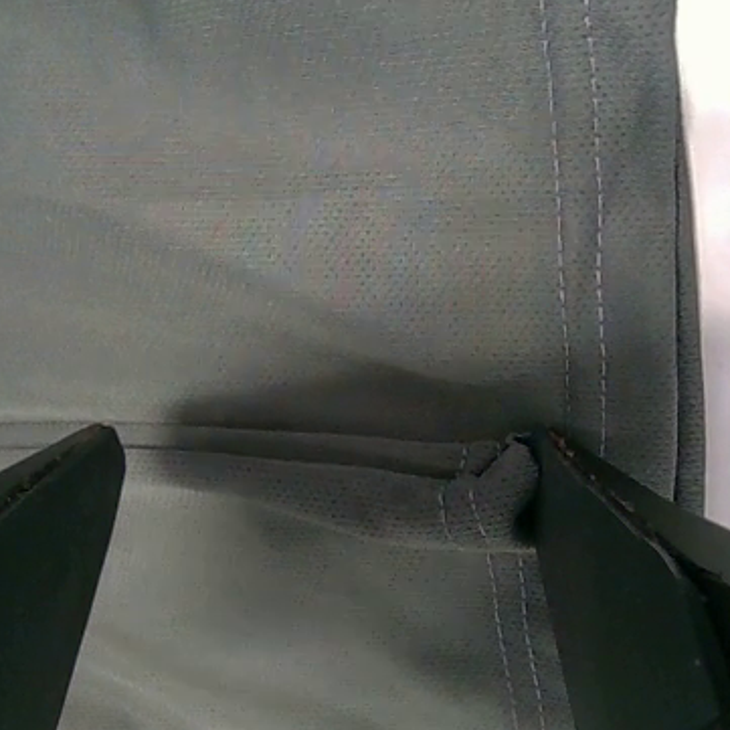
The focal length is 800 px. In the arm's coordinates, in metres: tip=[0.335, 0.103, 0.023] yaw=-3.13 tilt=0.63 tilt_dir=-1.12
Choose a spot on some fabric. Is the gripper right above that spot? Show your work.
Fabric: at (267, 166)
Where the gripper would land: (342, 425)
Offset right in the image: about -0.014 m
Offset up in the image: about 0.050 m
Image right, in the arm's axes = (cos(yaw), sin(yaw)) = (cos(-3.13), sin(-3.13)) = (-1.000, -0.012)
Image up, in the arm's axes = (-sin(yaw), cos(yaw)) = (0.012, -1.000)
Move = offset right * image right + offset up * image up = -0.014 * (-1.000, -0.012) + 0.050 * (0.012, -1.000) = (0.015, -0.050) m
Goal = tip + move = (0.335, 0.103) + (0.015, -0.050) = (0.350, 0.053) m
Length of the move = sqrt(0.015^2 + (-0.050)^2) = 0.052 m
Lined up (within 0.02 m)? 0.052 >= 0.02, so no
